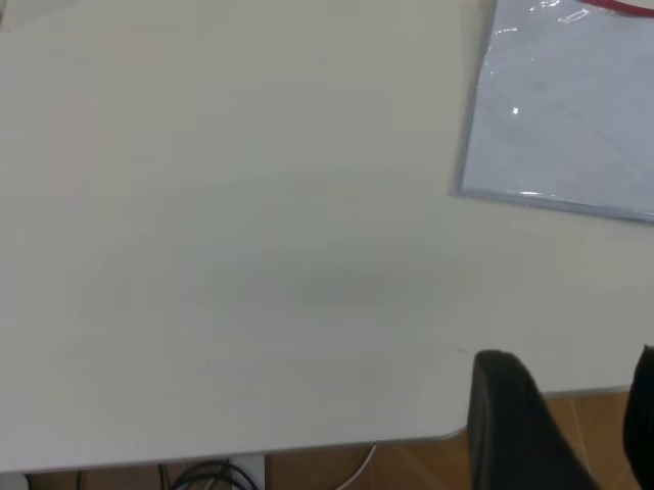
| the surface at (x=596, y=58) camera depth | 57 cm |
| the surface at (x=341, y=323) camera depth | 48 cm |
| the surface at (x=436, y=366) camera depth | 47 cm |
